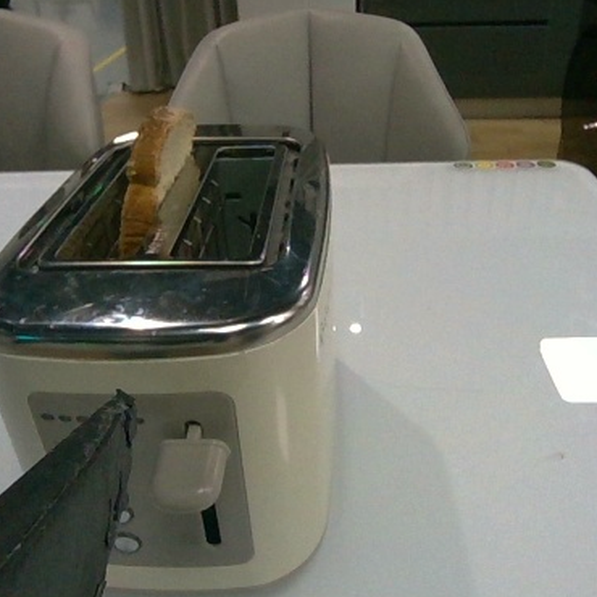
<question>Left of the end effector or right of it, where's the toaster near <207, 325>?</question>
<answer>left</answer>
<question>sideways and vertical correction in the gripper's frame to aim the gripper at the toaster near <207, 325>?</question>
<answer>left: 0.051 meters, down: 0.074 meters</answer>
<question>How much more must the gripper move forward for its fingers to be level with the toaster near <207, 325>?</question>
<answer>0.122 meters</answer>
